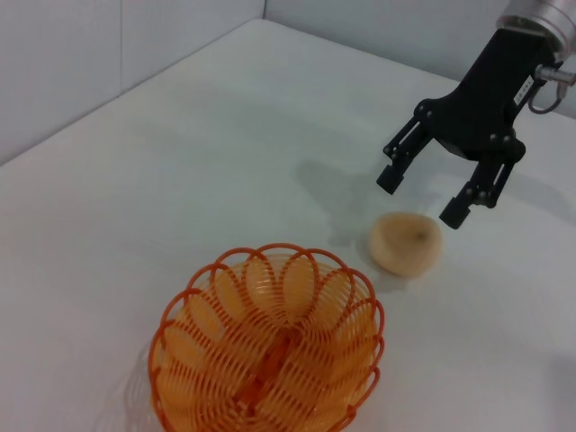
Prompt: Depth of the pastry from the viewer? Give it in mm.
Response: 500 millimetres

Prompt: For the pastry, is its width over 110 millimetres? Yes or no?
Response: no

Prompt: Depth reading at the basket? Give it in mm.
Response: 396 millimetres

